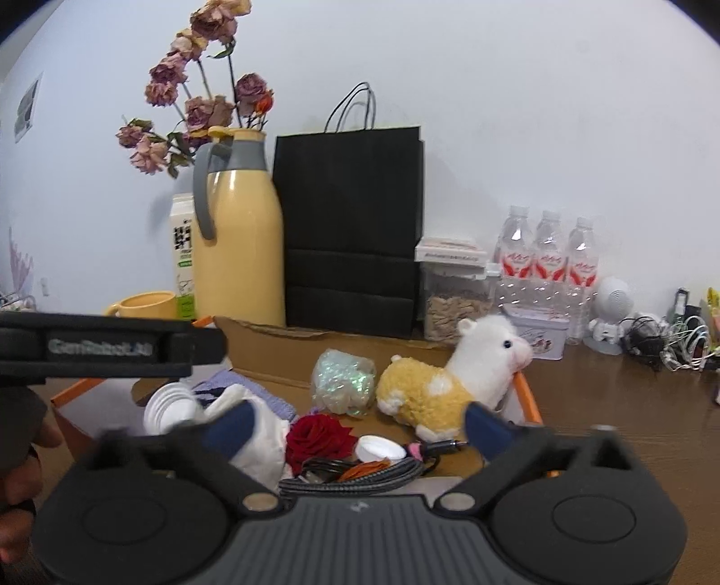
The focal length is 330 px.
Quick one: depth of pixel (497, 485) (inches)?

Its depth is about 2.4 inches.

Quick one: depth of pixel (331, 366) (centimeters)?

The depth is 30.0 centimeters.

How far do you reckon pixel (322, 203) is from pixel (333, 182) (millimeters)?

About 39 millimeters.

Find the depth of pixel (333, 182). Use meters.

0.495 meters.

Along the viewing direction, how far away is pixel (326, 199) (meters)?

Close to 0.506 meters.

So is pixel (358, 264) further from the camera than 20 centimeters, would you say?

Yes

